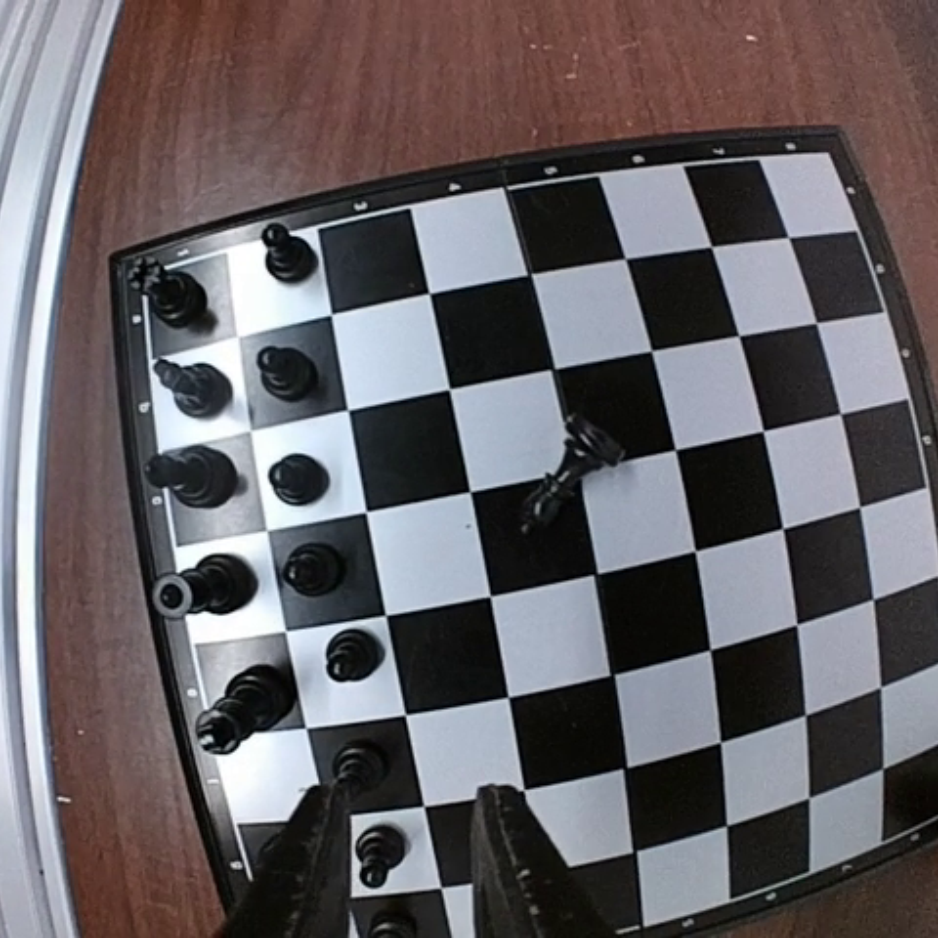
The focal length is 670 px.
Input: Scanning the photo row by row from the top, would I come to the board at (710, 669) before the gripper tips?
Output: yes
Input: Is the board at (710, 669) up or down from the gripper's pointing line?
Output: down
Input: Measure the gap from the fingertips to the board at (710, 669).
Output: roughly 5.2 inches
